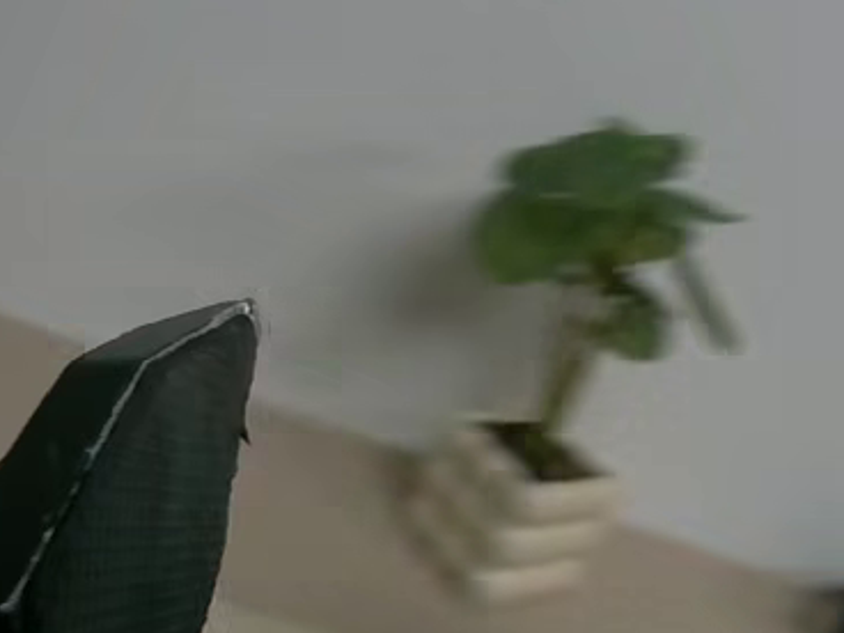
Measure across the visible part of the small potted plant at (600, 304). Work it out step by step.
Actual span ~ 26.9 cm
Endpoints: (533, 595), (641, 131)
Span in pixels = sqrt((641 - 533)**2 + (595 - 131)**2) = 476 px
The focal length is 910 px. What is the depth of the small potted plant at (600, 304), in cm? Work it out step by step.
Depth = focal length * actual span / span in pixels = 910 * 26.9 / 476 = 51.4 cm
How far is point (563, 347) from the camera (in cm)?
52.9
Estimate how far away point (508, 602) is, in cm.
50.6
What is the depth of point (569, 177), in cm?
47.1
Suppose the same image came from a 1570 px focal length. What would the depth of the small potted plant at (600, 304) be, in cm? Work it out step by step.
Depth = focal length * actual span / span in pixels = 1570 * 26.9 / 476 = 88.7 cm
